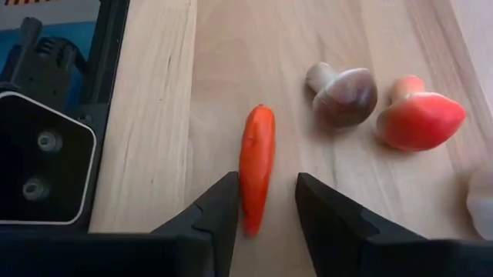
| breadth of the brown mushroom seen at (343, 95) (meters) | 0.023 |
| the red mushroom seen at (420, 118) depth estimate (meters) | 0.089 |
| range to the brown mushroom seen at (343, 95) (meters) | 0.093 |
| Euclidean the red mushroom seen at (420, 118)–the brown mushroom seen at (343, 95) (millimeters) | 28 |
